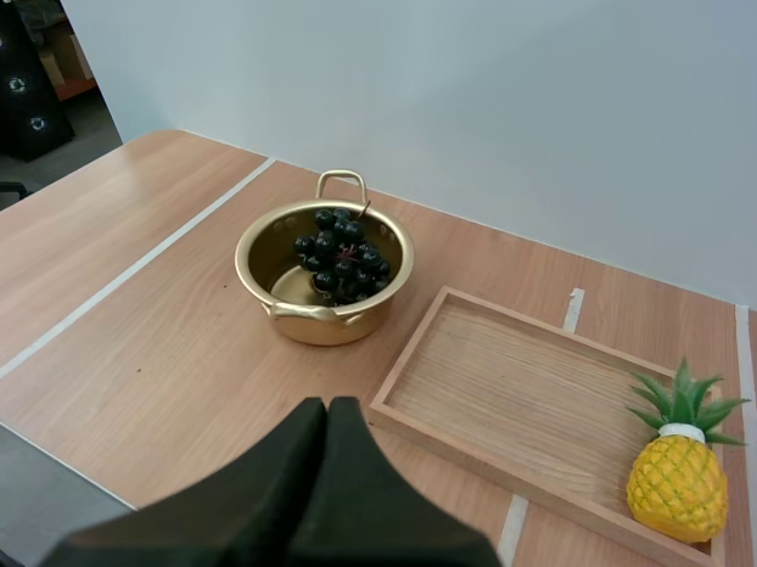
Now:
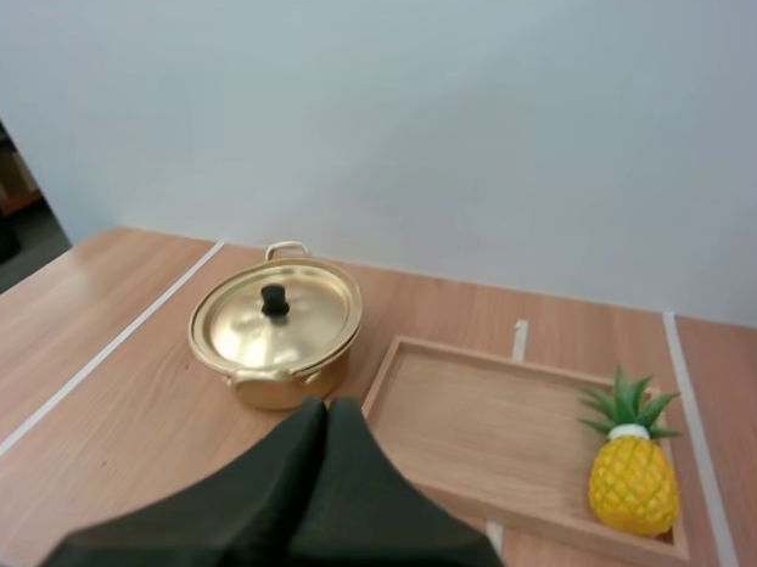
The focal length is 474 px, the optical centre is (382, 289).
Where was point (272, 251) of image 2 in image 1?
[325, 177]
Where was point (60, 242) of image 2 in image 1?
[112, 136]
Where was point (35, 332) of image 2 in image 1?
[82, 228]
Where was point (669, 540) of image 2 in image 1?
[706, 550]
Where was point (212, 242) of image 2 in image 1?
[263, 158]
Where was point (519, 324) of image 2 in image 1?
[575, 292]
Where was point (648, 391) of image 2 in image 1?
[709, 390]
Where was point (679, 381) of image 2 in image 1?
[742, 384]
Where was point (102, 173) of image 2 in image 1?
[158, 68]
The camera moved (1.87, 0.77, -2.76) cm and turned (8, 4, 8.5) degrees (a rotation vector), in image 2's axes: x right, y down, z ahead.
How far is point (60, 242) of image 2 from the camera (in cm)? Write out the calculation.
Match in image 1: (112, 136)
Lens distortion: small
With the camera's turn undone = (112, 136) rotated by (-8, -4, -8.5) degrees = (60, 245)
Disparity in y = 245 − 242 = 3 px, too small to triangulate
Depth by eye ≈ 205.4 cm
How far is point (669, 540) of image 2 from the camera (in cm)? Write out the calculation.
Match in image 1: (706, 550)
Lens distortion: small
With the camera's turn undone = (706, 550) rotated by (-8, -4, -8.5) degrees = (724, 576)
Disparity in x = 724 − 669 = 55 px
Pixels from centre = 724 − 382 = 342 px
Depth = (focal length × move right − pixels from centre × move ahead) / disparity = (474 × 1.87 − 342 × (-2.76)) / 55 = (886.38 − (-943.92)) / 55 = 1830.3 / 55 = 33.3 cm
